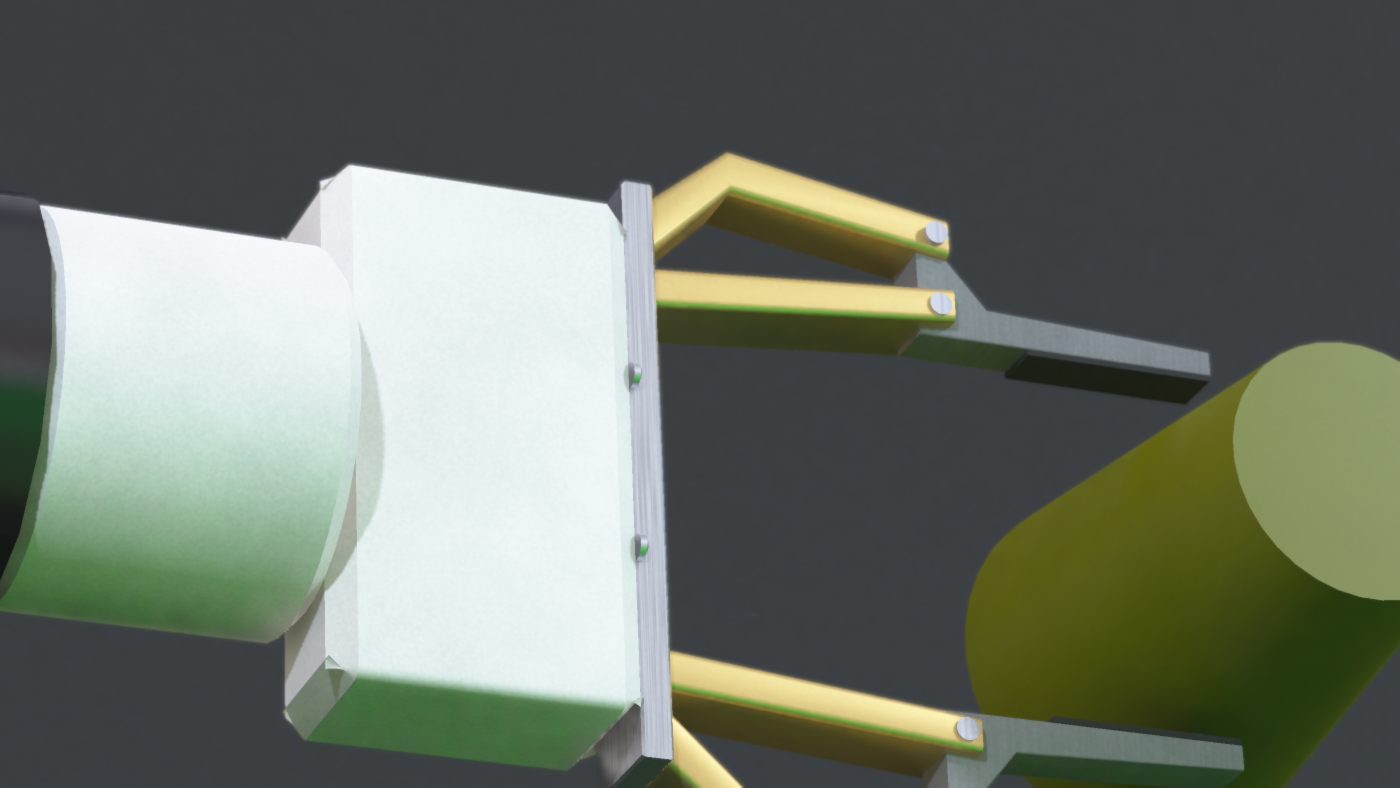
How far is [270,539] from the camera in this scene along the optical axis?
1.00 m

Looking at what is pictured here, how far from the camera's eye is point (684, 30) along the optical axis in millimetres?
1956

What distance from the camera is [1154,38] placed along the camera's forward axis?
2075 millimetres

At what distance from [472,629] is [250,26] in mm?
867

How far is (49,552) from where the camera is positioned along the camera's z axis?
98.9 centimetres

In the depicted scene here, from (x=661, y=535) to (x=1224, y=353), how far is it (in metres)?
0.89

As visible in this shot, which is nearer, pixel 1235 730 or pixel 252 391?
pixel 252 391

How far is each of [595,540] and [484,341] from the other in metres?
0.04

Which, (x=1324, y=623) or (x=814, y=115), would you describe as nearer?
(x=1324, y=623)

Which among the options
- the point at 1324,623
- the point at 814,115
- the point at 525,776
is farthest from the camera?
the point at 814,115

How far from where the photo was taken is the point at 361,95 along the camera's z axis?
1.84 meters

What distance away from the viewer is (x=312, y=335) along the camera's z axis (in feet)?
3.28

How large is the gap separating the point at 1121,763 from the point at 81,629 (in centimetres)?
55.4

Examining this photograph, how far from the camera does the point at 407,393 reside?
3.367ft

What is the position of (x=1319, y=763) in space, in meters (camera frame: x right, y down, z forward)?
(0.183, 0.109, 1.721)

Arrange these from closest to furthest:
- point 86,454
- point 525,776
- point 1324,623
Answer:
point 86,454 < point 1324,623 < point 525,776

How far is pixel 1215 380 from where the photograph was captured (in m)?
1.89

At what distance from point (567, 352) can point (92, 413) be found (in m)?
0.10

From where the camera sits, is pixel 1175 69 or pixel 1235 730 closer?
pixel 1235 730

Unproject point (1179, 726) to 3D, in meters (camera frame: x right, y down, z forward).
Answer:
(0.089, 0.062, 1.085)

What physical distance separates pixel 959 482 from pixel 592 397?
74.7 cm

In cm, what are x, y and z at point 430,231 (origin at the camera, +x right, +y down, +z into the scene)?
(-4.8, -2.9, 104.2)

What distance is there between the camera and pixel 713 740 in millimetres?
1621
